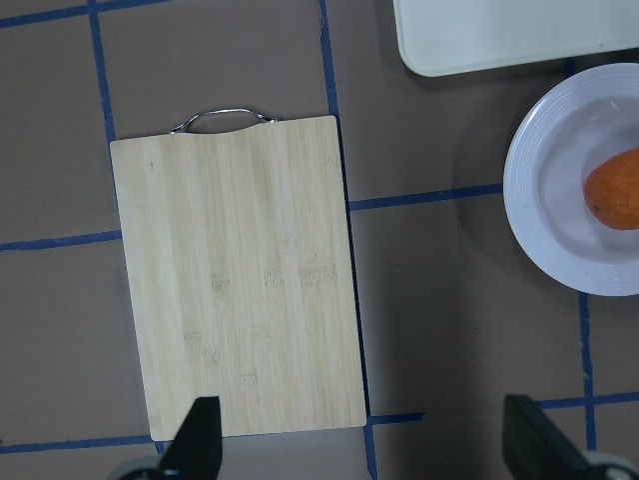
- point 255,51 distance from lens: 48 cm
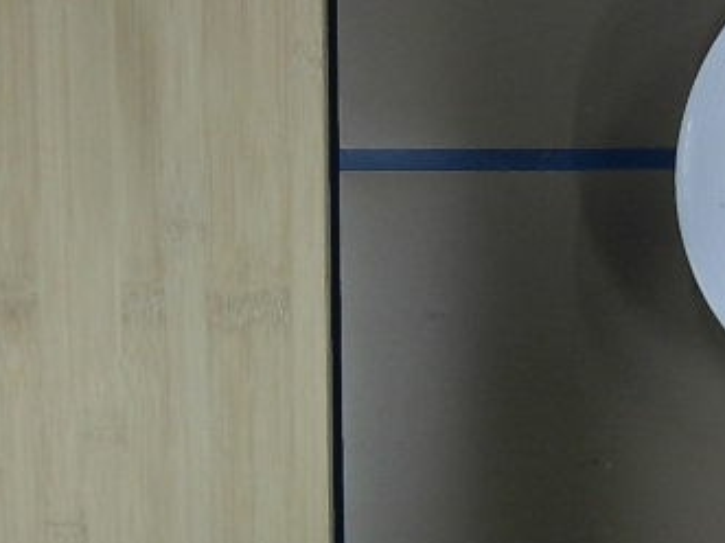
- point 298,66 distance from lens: 46 cm
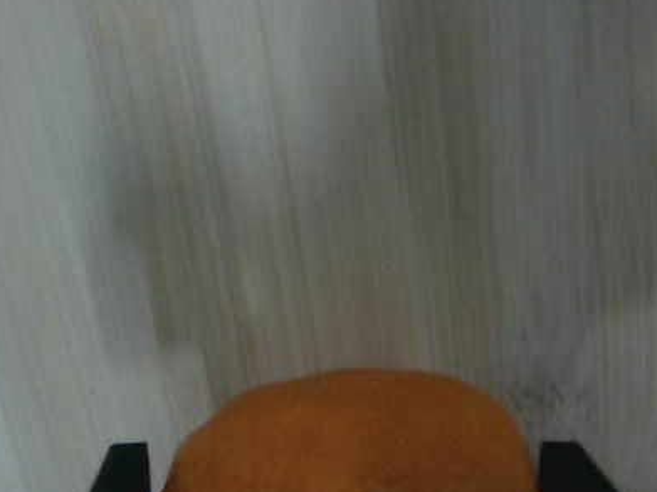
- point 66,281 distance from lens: 16 cm
